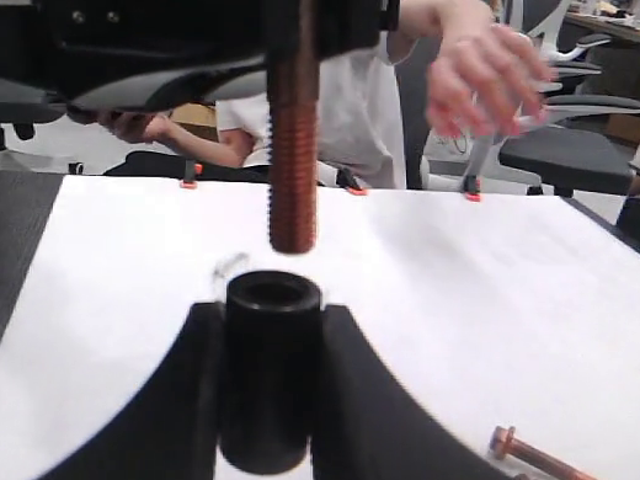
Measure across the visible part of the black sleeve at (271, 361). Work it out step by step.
True size ~ 3.8 cm
Edges: (263, 475), (278, 271)
Apparent size = sqrt((278 - 263)**2 + (475 - 271)**2) = 205 px
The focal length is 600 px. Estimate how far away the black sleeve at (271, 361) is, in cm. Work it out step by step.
Distance from the camera = focal length * true size / apparent size = 600 * 3.8 / 205 = 11.1 cm
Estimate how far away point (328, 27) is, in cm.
10.2
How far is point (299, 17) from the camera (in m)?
0.099
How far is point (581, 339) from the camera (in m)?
0.465
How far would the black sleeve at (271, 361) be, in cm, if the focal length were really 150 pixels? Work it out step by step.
Distance from the camera = focal length * true size / apparent size = 150 * 3.8 / 205 = 2.8 cm
